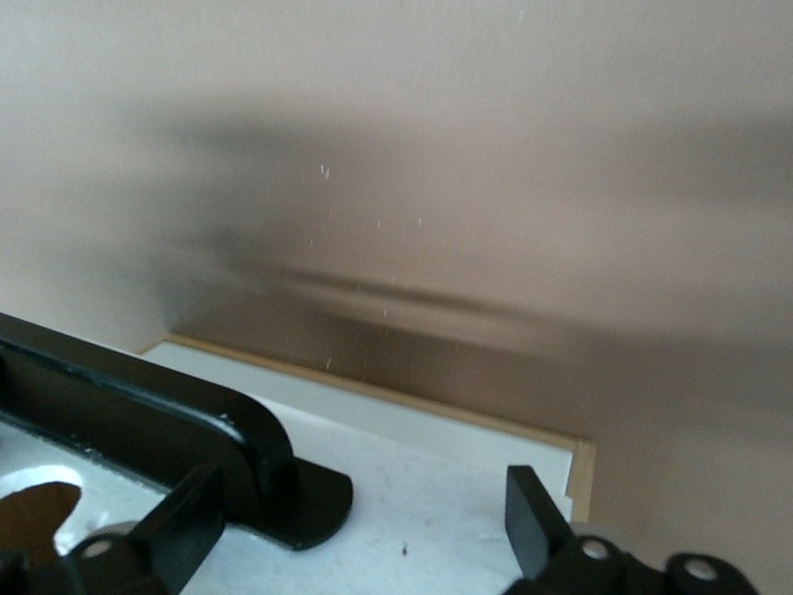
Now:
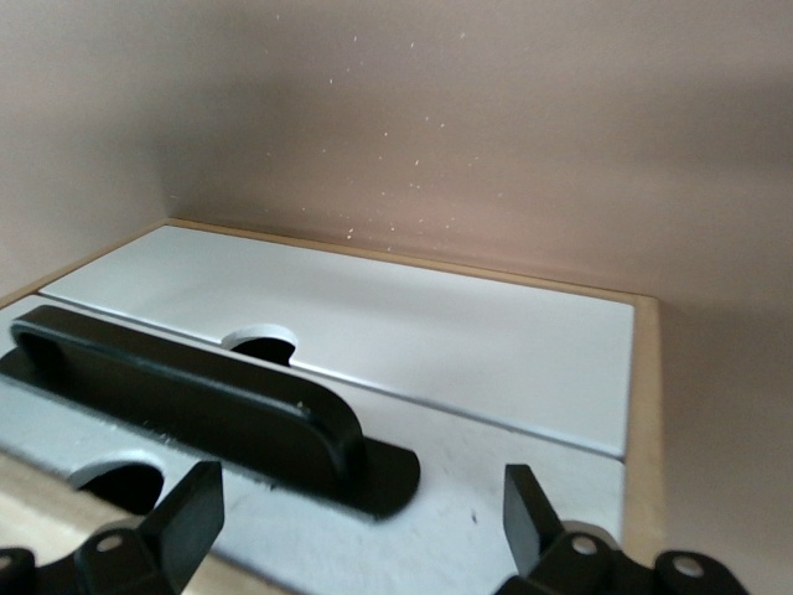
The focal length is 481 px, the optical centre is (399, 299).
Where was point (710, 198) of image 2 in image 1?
[633, 367]
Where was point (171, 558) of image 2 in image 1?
on the gripper
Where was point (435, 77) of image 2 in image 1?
[399, 249]
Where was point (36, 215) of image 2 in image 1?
[48, 315]
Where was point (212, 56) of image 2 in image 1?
[211, 210]
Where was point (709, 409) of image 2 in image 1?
[651, 542]
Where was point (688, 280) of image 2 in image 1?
[621, 431]
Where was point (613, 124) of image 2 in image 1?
[548, 301]
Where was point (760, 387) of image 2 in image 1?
[693, 526]
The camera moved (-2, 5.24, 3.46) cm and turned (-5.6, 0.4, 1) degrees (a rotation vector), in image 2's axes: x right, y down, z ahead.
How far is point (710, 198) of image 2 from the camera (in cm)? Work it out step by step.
In image 1: (633, 367)
Lens distortion: small
Corrected for the turn = (633, 367) rotated by (5.6, -0.4, -1) degrees = (628, 315)
Parallax in y = 315 - 198 = 117 px
Pixels from centre = 315 - 299 = 16 px
Depth = (focal length * move down - pixels from centre * move ahead) / parallax = (481 * 5.24 - 16 * 3.46) / 117 = (2520.44 - 55.36) / 117 = 2465.08 / 117 = 21.1 cm
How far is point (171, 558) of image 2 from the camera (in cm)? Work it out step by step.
In image 1: it moves with the camera, so can't triangulate
Depth by eye: about 11.6 cm
